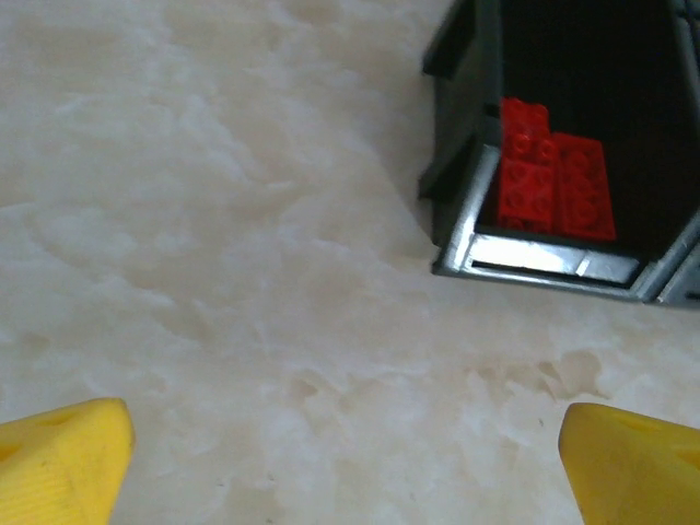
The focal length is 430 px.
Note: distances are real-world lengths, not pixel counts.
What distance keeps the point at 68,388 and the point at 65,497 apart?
133 millimetres

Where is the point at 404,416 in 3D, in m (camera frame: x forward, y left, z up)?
(0.210, -0.030, -0.073)

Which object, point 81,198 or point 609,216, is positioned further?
point 609,216

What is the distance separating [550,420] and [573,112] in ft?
0.659

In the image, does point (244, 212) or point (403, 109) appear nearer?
point (244, 212)

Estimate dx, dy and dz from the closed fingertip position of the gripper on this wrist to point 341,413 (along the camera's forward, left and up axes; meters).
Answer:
(0.111, 0.001, -0.036)

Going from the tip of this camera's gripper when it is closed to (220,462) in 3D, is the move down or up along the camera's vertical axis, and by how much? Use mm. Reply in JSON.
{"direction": "down", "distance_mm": 52}

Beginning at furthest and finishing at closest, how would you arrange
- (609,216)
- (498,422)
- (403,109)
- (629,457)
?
(403,109)
(609,216)
(498,422)
(629,457)

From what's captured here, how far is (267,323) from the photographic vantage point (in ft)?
0.692

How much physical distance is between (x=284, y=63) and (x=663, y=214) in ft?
0.731

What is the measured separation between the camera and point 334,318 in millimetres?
218

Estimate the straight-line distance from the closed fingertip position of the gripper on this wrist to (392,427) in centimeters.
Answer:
12.4

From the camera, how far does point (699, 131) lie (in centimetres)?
19.9

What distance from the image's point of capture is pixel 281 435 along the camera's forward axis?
0.196 metres

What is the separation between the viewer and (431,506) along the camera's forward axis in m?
0.200

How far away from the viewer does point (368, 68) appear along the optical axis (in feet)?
0.894

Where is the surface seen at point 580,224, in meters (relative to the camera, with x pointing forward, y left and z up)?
(0.238, -0.132, 0.023)

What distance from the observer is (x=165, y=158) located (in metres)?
0.227

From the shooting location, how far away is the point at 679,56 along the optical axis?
0.706 feet

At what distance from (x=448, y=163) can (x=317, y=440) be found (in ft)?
0.470

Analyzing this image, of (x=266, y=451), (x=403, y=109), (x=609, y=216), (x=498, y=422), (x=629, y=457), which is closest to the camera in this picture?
(x=629, y=457)

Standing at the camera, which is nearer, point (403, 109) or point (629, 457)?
point (629, 457)

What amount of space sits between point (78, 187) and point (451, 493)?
23.6 centimetres

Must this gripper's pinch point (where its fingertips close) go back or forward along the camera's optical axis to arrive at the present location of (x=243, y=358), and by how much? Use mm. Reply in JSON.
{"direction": "forward", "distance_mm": 110}

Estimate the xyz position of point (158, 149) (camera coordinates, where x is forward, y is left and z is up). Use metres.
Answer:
(0.227, 0.098, 0.062)

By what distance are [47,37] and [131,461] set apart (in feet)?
0.747

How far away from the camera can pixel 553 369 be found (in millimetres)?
234
